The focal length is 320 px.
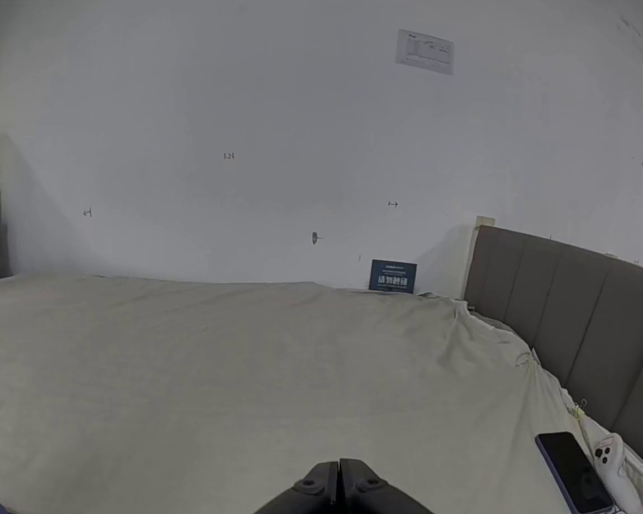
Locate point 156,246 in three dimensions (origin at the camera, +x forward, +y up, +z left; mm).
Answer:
(1169, 67, 652)

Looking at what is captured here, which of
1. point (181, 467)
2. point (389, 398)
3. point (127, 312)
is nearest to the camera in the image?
point (181, 467)

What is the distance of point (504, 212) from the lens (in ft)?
3.774

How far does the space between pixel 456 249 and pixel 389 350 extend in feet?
2.300

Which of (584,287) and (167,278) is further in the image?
(167,278)

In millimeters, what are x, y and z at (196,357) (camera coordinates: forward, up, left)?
(561, -183, 245)

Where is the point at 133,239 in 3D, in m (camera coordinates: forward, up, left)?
(1.162, 0.103, 0.761)

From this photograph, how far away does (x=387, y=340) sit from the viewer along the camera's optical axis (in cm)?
69.6

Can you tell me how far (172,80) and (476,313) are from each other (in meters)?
1.394

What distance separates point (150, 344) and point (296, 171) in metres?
0.773

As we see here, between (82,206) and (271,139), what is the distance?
85.5 cm

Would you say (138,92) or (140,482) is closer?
(140,482)

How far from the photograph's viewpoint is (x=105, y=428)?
1.109ft

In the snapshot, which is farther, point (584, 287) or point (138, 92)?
point (138, 92)

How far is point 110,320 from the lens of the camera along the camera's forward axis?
690mm

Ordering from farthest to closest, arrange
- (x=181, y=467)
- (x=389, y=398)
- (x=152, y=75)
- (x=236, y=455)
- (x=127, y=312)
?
(x=152, y=75)
(x=127, y=312)
(x=389, y=398)
(x=236, y=455)
(x=181, y=467)

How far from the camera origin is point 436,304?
992 millimetres

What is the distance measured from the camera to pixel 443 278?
3.933 feet

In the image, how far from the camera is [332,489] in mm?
75

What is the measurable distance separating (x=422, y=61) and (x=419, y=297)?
913mm

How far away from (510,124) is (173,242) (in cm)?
140.7

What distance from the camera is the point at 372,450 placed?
0.361 meters

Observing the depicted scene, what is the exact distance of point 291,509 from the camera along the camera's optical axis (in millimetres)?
62
